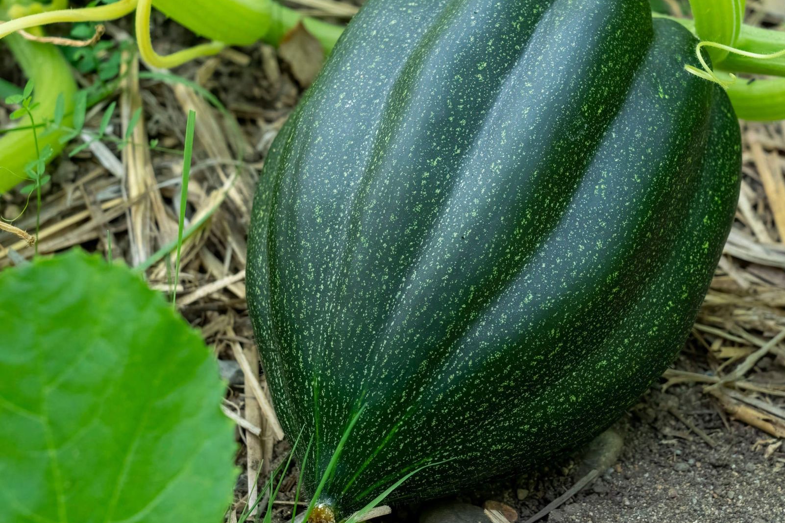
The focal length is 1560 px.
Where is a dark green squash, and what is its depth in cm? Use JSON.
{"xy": [487, 222], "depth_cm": 36.6}
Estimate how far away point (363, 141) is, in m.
0.380
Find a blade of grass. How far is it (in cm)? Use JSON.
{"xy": [183, 193], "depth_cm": 40.1}
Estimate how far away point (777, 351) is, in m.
0.455
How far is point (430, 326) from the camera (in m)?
0.361
